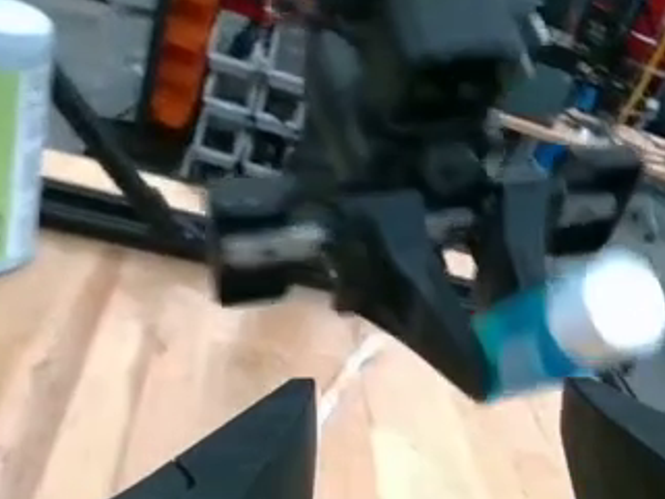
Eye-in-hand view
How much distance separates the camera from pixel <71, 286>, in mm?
602 mm.
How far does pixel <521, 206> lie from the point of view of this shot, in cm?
25.9 cm.
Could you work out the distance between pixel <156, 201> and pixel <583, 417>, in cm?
62.6 cm.
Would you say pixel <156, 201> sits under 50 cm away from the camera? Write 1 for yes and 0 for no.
0
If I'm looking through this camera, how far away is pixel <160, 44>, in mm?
2530 mm.
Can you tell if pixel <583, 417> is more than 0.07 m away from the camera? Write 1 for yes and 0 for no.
1
